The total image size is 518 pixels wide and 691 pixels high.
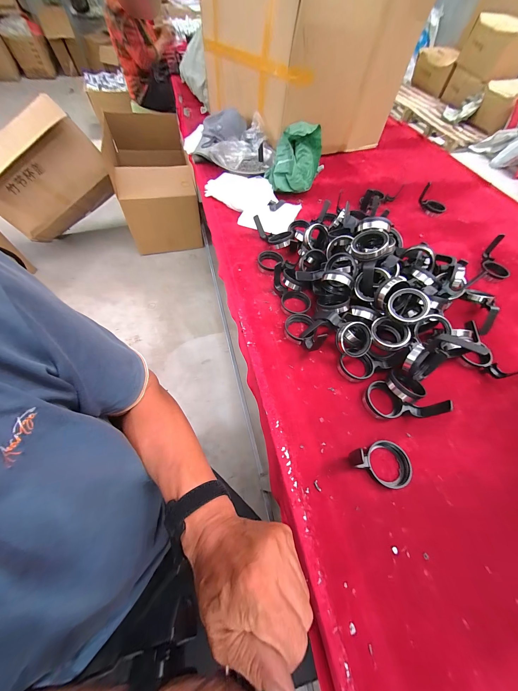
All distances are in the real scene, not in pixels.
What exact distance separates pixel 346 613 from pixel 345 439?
21.8cm

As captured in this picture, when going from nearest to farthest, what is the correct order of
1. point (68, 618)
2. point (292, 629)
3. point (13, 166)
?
point (292, 629)
point (68, 618)
point (13, 166)

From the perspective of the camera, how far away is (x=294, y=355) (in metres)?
0.490

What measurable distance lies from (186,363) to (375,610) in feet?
3.562

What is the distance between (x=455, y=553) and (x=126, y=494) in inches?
18.68

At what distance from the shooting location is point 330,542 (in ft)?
1.127

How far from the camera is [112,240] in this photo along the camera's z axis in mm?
1606

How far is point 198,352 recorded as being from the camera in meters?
1.256

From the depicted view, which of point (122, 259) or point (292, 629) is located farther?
point (122, 259)

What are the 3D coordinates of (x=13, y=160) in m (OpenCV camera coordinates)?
(-1.169, -0.880, 1.108)

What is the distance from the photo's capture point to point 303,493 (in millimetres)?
371

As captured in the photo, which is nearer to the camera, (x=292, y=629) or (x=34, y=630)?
(x=292, y=629)

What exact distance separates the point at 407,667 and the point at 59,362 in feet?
1.726

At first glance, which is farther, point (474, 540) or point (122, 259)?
point (122, 259)

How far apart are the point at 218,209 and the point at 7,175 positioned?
1.193 m

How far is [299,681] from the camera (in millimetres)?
314

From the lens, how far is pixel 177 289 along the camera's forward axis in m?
1.465

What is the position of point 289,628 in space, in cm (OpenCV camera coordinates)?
(2.3, 20.7, 17.1)

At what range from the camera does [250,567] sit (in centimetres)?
18.6

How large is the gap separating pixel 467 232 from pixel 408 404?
2.427 feet

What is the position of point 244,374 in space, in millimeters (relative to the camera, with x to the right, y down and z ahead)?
(-75, 145, 1158)

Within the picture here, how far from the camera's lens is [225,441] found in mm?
984

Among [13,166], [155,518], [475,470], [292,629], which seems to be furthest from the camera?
[13,166]
